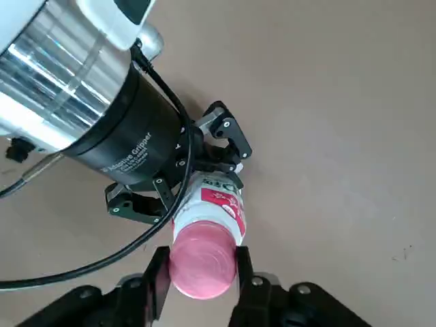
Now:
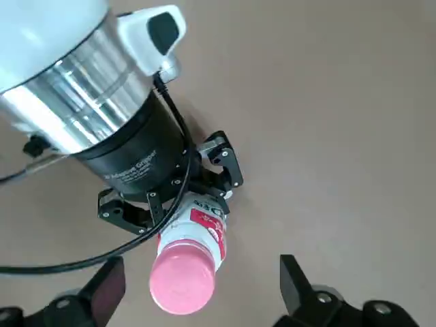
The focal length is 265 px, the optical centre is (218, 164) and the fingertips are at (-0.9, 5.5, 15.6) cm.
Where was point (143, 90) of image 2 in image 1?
[121, 67]
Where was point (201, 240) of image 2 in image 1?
[216, 218]
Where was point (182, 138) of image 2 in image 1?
[177, 115]
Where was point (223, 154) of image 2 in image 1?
[224, 125]
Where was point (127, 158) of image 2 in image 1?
[120, 146]
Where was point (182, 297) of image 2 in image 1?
[204, 281]
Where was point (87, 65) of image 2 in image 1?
[47, 44]
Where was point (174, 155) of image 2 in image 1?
[172, 135]
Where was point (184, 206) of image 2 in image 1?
[194, 187]
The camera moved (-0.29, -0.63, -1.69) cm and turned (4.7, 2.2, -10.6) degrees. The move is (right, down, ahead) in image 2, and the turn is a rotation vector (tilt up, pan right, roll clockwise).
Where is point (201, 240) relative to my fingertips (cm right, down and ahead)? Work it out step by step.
In image 1: (216, 218)
Lens distortion: small
Corrected for the turn = (216, 218) rotated by (-4.7, -2.2, 10.6) degrees = (194, 239)
Disparity in x = 194 - 201 = -7 px, too small to triangulate
Depth ~ 19.3 cm
Right of the camera = (x - centre x) * depth / focal length = (201 - 218) * 19.3 / 265 = -1.2 cm
Down from the camera = (y - centre y) * depth / focal length = (240 - 164) * 19.3 / 265 = 5.5 cm
Offset = (right, down, depth) - fingertips = (-1.2, 5.5, 19.3) - (-0.9, 5.5, 15.6) = (-0.3, 0.0, 3.7) cm
Between the fingers? no
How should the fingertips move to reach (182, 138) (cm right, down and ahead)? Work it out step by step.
In image 1: (177, 115)
Lens distortion: small
Corrected for the turn = (177, 115) rotated by (-4.7, -2.2, 10.6) degrees = (175, 129)
Disparity in y = 129 - 138 = -9 px, too small to triangulate
Depth ~ 22.5 cm
Right of the camera = (x - centre x) * depth / focal length = (182 - 218) * 22.5 / 265 = -3.1 cm
Down from the camera = (y - centre y) * depth / focal length = (138 - 164) * 22.5 / 265 = -2.2 cm
Offset = (right, down, depth) - fingertips = (-3.1, -2.2, 22.5) - (-0.9, 5.5, 15.6) = (-2.2, -7.7, 6.9) cm
Between the fingers? no
